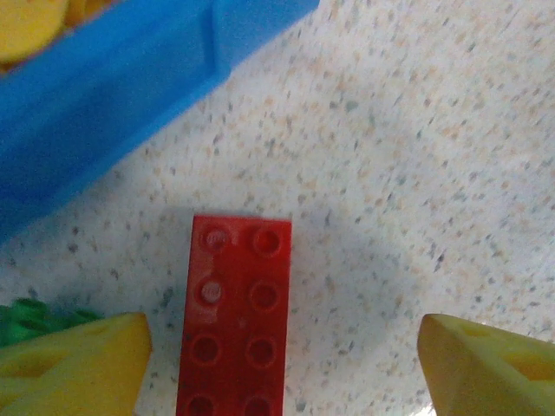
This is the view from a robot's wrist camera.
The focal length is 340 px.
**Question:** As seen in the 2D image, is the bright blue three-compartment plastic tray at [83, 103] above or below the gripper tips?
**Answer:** above

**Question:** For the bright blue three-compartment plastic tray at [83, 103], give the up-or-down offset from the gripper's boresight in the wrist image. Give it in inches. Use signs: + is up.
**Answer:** 2

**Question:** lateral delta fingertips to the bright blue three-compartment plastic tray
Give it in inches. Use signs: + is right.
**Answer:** -2

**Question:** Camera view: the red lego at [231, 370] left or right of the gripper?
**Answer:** left

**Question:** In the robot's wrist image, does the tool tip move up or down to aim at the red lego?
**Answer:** down

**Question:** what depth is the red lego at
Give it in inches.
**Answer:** 4

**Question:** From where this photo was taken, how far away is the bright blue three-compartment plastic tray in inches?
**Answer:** 3

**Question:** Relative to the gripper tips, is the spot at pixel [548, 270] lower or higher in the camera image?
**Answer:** higher

